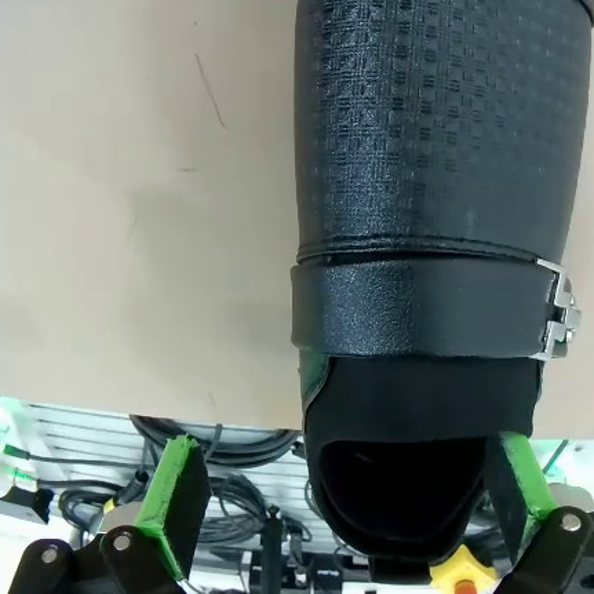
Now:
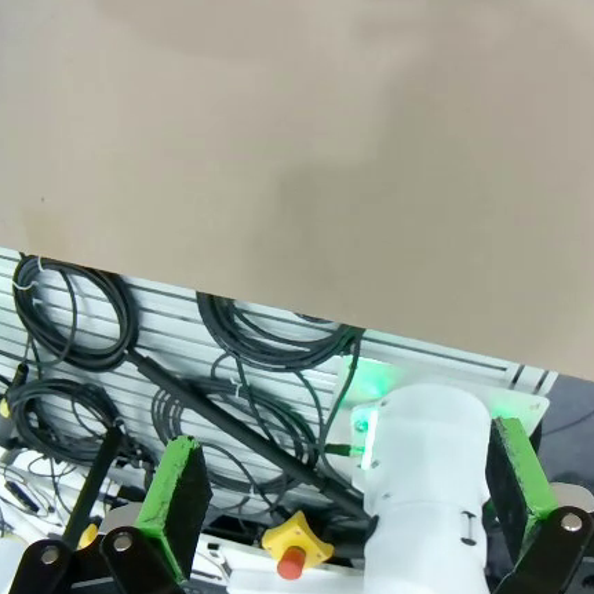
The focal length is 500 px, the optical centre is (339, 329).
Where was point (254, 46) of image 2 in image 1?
out of view
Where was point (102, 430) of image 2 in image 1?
[239, 512]
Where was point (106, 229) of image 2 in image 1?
hidden
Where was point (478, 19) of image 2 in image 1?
out of view
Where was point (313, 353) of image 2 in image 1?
hidden
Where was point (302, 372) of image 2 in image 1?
hidden
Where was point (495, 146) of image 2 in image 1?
out of view
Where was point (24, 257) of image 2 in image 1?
hidden
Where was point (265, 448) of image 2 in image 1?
hidden
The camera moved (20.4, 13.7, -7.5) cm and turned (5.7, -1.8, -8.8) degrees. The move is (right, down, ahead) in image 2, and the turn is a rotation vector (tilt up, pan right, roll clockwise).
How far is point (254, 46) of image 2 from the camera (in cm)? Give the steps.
Match in image 1: out of view, so can't triangulate
Estimated depth ≈ 23.8 cm
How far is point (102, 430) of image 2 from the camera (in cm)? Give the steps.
Match in image 1: (239, 512)
Lens distortion: too large to triangulate
Estimated depth ≈ 71.0 cm
